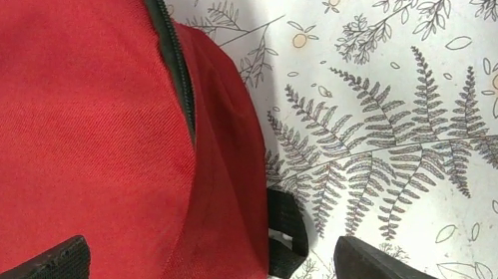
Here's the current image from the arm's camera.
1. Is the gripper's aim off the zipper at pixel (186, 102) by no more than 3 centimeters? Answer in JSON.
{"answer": true}
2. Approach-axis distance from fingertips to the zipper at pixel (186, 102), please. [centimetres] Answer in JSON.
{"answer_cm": 8.3}
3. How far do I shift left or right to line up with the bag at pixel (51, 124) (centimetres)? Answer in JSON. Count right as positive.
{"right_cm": -9.7}
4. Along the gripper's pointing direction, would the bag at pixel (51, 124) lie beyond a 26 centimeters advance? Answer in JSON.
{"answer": false}
